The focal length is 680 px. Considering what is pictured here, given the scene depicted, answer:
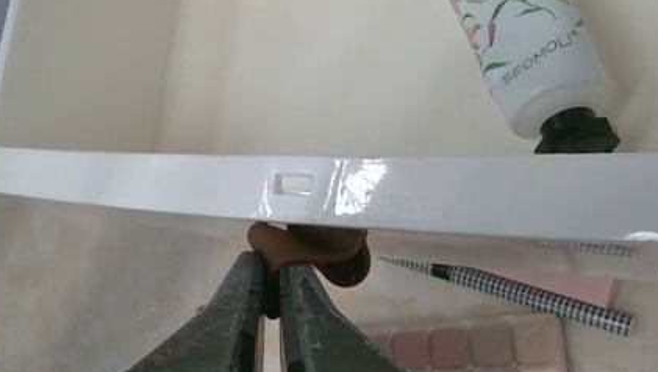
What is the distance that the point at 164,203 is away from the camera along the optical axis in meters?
0.152

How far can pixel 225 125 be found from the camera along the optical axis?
23.6 cm

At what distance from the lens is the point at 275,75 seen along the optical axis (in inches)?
8.97

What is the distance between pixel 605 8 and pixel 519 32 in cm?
2.7

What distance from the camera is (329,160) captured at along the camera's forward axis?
0.440 feet

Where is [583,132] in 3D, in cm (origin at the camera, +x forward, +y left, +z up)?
(15.6, -5.8, 1.2)

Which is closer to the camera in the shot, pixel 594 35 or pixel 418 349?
pixel 594 35

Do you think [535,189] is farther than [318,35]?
No

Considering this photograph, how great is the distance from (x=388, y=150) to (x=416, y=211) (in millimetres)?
76

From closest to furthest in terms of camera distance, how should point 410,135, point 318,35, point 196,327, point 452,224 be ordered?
1. point 196,327
2. point 452,224
3. point 410,135
4. point 318,35

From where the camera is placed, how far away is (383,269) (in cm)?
37.2

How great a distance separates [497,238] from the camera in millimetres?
117

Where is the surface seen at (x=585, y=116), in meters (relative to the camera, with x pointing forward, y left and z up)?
(0.157, -0.058, 0.016)

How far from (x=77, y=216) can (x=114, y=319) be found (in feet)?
0.317

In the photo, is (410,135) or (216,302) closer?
(216,302)

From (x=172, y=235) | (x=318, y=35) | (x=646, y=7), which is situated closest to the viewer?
(x=646, y=7)

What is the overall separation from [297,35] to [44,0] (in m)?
0.083

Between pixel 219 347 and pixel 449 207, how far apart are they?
0.050 m

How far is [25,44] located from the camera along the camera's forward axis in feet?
0.677

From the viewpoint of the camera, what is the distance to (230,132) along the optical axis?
23.4 centimetres

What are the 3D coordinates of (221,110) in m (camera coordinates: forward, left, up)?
(0.238, 0.039, 0.027)

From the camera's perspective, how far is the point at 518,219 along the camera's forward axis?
4.48 inches

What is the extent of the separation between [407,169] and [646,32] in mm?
83
